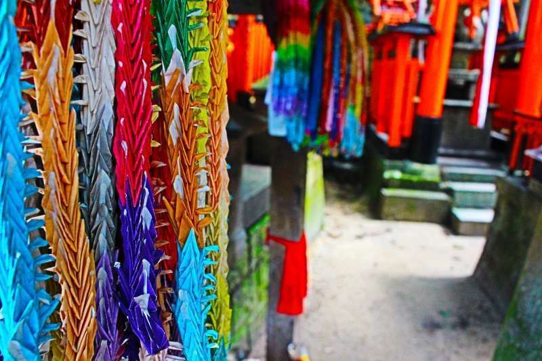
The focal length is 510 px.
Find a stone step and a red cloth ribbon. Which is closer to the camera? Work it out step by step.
Stone step: at (414, 205), depth ≈ 358.1 cm
Red cloth ribbon: at (293, 275), depth ≈ 177.3 cm
Comparison: 177.3 < 358.1
Closer to the camera: red cloth ribbon
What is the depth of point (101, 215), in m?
0.814
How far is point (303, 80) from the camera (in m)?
1.358
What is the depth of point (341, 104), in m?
1.385
